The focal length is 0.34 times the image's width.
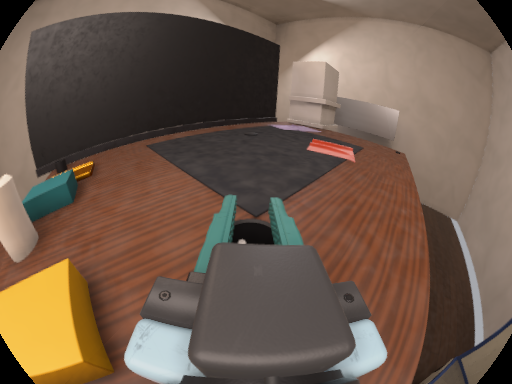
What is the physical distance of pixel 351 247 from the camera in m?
0.22

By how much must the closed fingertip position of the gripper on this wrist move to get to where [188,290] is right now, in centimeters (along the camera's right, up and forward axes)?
(-2.1, -2.3, -11.5)

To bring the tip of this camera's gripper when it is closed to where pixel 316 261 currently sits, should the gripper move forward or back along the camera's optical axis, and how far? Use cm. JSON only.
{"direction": "back", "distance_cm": 12.5}

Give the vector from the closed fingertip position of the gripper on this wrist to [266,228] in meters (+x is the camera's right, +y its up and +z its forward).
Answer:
(0.014, -0.026, 0.011)

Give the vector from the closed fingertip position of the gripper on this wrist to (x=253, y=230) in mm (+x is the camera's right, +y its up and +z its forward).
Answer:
(0, -30, 18)

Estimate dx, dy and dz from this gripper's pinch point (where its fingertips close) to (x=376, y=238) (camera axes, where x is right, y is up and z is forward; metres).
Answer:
(0.196, -0.063, 0.062)

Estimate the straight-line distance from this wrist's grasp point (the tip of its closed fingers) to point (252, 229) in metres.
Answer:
0.03

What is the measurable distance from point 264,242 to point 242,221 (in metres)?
0.04

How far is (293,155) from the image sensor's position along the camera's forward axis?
1.860 ft

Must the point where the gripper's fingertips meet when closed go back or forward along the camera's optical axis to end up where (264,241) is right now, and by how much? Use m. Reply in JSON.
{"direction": "forward", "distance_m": 0.020}

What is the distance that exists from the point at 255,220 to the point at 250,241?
0.098 ft

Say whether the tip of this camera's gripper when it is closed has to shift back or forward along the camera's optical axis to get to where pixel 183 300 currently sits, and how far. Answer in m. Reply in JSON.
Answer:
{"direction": "back", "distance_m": 0.120}

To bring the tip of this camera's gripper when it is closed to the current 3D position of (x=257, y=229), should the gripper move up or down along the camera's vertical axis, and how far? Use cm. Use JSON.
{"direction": "down", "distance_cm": 2.8}

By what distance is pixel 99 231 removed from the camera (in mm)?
203

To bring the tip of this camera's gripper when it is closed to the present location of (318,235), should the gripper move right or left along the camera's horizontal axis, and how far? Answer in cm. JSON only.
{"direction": "right", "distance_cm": 9.4}

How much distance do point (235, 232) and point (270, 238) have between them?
0.122 ft

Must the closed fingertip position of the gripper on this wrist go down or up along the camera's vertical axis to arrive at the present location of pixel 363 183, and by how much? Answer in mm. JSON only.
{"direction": "up", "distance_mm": 35}

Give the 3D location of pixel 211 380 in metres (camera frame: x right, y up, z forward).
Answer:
(-0.010, -0.042, 0.022)

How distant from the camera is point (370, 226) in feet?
0.84

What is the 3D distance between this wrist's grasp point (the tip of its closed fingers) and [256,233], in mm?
39
